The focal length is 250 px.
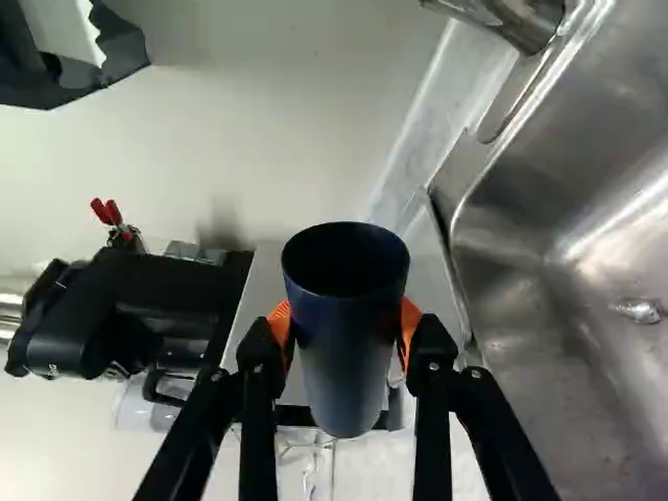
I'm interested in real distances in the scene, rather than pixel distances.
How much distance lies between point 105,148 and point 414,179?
640mm

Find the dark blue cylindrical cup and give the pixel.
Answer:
(347, 334)

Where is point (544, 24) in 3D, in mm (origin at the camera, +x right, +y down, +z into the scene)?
(210, -246, 249)

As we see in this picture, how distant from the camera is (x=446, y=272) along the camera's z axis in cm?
33.8

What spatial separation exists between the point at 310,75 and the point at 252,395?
462 mm

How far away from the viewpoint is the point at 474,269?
38.4 centimetres

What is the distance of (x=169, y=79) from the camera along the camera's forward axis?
1.342 feet

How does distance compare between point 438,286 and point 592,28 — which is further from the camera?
point 438,286

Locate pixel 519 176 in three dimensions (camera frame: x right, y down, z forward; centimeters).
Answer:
(25.0, -11.8, 35.3)

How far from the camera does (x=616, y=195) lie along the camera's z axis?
0.34 meters

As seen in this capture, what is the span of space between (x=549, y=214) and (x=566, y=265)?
0.293ft

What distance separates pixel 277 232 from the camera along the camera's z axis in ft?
2.20

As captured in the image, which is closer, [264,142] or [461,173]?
[461,173]

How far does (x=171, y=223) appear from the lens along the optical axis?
0.66 m

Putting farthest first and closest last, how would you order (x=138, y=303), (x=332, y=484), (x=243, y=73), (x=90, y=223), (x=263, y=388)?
1. (x=332, y=484)
2. (x=90, y=223)
3. (x=138, y=303)
4. (x=243, y=73)
5. (x=263, y=388)

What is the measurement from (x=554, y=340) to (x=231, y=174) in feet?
2.10

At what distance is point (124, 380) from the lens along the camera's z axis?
1.980ft

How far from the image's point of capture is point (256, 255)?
554 mm
